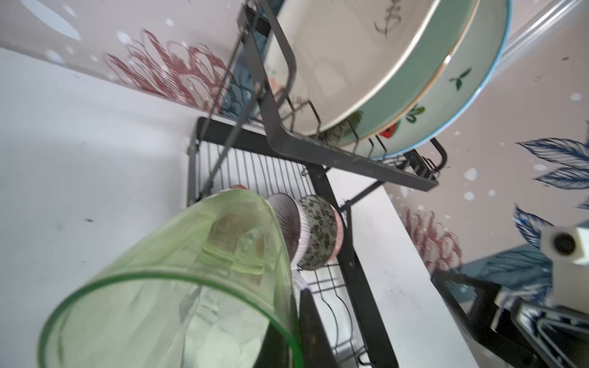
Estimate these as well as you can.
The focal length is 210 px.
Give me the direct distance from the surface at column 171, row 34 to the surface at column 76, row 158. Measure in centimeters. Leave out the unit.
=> 25.6
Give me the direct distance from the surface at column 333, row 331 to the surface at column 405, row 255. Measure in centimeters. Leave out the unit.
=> 37.0
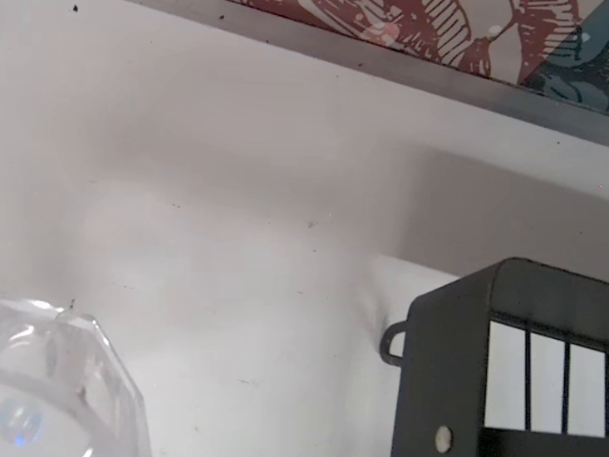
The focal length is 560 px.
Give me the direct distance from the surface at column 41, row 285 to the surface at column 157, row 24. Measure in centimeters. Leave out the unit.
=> 13.4
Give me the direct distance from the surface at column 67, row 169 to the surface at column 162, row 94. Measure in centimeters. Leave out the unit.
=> 5.7
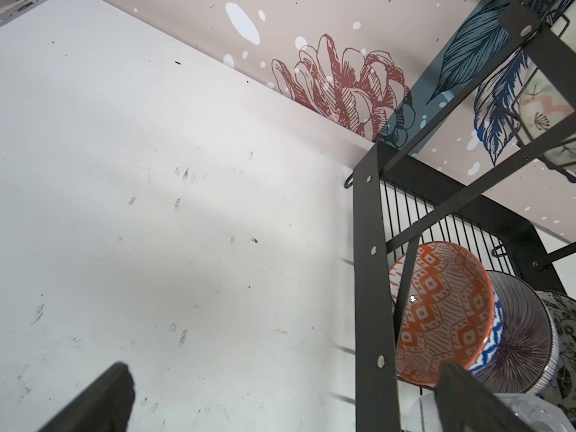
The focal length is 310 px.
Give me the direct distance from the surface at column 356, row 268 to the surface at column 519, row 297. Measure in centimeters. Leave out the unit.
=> 15.0
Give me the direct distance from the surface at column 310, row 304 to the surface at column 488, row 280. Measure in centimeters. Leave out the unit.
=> 15.2
